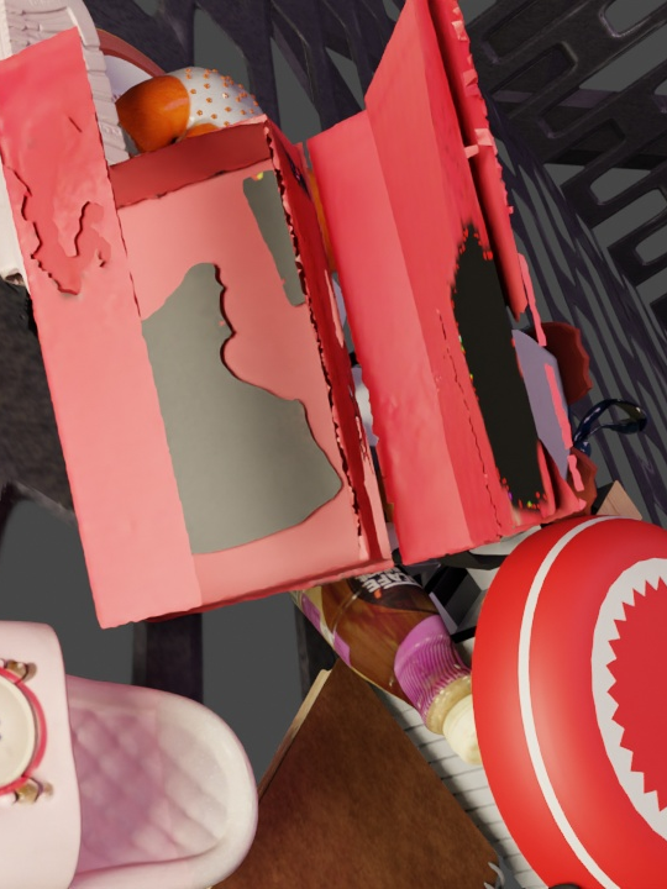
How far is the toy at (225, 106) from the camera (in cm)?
77.3
